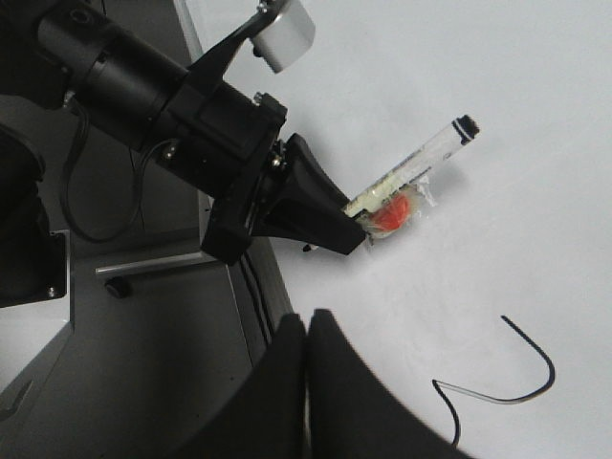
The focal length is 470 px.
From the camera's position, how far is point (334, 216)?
28.2cm

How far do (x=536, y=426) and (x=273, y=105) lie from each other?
0.724 feet

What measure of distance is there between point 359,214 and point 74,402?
1185mm

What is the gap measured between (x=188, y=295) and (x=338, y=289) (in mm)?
1100

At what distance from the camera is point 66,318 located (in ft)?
1.482

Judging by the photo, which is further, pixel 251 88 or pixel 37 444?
pixel 37 444

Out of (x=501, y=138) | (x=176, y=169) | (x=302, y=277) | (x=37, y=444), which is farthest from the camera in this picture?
(x=37, y=444)

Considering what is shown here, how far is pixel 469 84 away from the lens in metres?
0.335

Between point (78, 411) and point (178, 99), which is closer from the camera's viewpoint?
point (178, 99)

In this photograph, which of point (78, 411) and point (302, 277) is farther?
point (78, 411)

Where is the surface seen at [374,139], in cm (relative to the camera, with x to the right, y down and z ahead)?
(5.1, -6.4, 37.3)

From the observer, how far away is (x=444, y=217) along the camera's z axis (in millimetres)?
311

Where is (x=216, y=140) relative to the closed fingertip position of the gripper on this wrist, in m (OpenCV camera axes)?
(-0.051, -0.075, 0.135)

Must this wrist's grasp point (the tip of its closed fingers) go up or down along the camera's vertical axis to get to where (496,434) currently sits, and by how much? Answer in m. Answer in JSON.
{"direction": "down", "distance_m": 0.082}

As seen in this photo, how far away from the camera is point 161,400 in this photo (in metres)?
1.184

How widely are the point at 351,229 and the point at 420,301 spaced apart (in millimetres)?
66

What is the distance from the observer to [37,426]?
115.1cm

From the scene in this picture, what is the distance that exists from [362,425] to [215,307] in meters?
1.318

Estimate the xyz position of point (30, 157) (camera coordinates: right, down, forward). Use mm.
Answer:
(-225, -50, 380)

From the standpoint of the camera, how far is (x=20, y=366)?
0.442m

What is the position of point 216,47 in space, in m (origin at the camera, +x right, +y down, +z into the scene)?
(-0.051, -0.093, 0.255)

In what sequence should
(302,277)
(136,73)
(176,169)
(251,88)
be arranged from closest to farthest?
1. (136,73)
2. (176,169)
3. (302,277)
4. (251,88)

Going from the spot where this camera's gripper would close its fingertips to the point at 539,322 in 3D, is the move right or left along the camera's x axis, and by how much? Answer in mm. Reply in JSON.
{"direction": "right", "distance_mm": 123}

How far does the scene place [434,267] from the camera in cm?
30.3

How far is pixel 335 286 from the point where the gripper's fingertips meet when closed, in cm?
23.0

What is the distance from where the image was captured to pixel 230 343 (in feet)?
4.158

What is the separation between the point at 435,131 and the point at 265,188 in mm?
147
